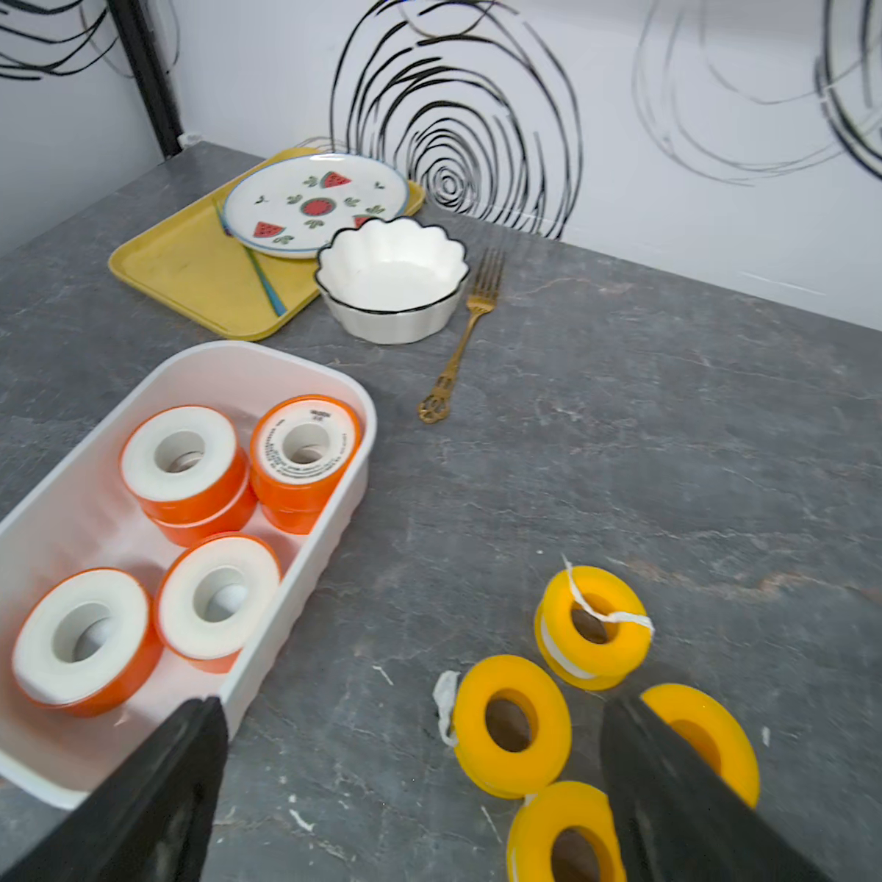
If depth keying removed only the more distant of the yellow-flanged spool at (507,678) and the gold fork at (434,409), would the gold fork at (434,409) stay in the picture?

no

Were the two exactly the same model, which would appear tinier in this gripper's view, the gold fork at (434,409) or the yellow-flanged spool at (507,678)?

the gold fork

